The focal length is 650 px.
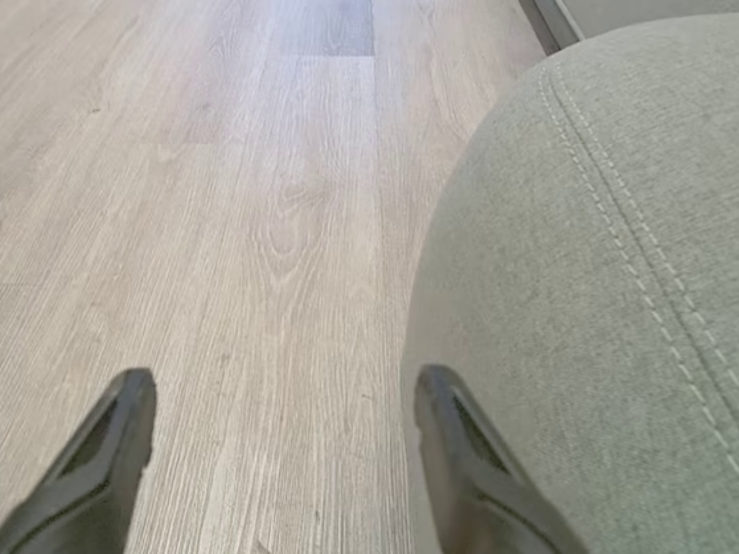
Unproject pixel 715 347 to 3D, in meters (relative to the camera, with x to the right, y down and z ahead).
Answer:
(0.090, 0.019, 0.186)

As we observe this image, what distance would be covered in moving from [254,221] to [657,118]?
573 millimetres

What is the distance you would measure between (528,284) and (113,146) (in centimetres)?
79.0

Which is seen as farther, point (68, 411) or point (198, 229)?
point (198, 229)

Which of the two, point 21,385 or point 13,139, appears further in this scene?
point 13,139

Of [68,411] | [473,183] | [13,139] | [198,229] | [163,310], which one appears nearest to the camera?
[473,183]

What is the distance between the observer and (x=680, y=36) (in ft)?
1.07

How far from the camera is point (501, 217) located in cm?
30.0

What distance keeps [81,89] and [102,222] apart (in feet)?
1.26

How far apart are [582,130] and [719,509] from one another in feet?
0.56

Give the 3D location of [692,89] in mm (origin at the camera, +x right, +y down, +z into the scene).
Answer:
(127, -74, 282)

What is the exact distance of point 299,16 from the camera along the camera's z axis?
128.0 centimetres

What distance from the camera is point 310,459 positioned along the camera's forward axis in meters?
0.55

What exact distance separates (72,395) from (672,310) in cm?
52.6

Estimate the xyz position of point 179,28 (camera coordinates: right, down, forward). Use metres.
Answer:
(-0.360, -0.470, 1.224)

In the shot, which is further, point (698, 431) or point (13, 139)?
point (13, 139)

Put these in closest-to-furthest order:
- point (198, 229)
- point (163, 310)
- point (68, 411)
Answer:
1. point (68, 411)
2. point (163, 310)
3. point (198, 229)

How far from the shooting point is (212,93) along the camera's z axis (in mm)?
1033

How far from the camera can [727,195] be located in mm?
227

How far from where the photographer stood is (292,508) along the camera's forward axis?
513 mm

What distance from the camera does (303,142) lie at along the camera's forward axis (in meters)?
0.93

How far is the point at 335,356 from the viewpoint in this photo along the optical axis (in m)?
0.64

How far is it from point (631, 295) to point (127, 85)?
1.01 meters
